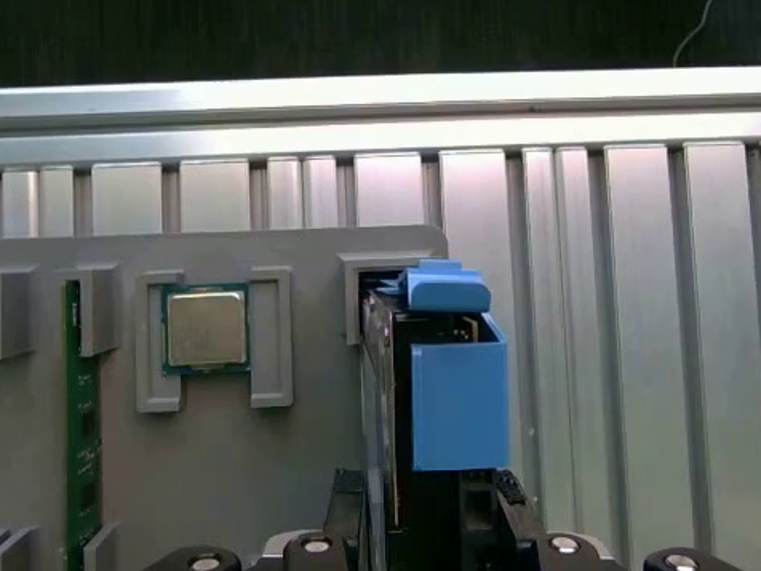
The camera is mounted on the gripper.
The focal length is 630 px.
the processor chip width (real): 3.4 cm
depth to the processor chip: 26.2 cm
